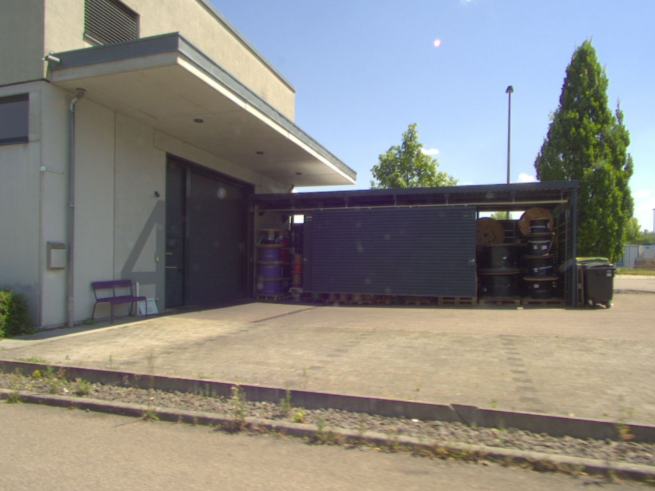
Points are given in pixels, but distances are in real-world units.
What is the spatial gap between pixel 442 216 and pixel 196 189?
306 inches

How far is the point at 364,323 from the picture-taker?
10.2 metres

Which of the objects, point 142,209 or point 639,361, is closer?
point 639,361

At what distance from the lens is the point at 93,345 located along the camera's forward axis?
7164 millimetres

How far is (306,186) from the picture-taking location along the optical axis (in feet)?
65.7

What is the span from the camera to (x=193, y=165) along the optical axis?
13656mm

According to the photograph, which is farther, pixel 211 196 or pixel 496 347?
pixel 211 196

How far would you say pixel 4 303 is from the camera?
26.0 feet

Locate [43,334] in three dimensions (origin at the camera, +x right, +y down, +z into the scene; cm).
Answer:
(-527, 159, 819)

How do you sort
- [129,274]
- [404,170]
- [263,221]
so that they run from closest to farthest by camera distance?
[129,274] < [263,221] < [404,170]

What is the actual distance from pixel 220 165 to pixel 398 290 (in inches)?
276

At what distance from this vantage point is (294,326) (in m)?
9.63

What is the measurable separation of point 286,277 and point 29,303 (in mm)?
9905

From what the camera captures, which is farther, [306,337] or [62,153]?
[62,153]

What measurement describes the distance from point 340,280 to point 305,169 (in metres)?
4.22

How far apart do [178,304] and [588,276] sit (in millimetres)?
11928

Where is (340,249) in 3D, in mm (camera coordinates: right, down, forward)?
(426, 123, 15223)

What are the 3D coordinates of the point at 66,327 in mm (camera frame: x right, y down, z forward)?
(-5315, 1605, 9012)

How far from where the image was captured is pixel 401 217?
1460cm

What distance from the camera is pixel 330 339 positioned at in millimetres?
8036

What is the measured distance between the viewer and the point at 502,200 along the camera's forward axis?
1548cm

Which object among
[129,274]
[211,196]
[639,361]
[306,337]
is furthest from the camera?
[211,196]

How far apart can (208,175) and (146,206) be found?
3.49 metres
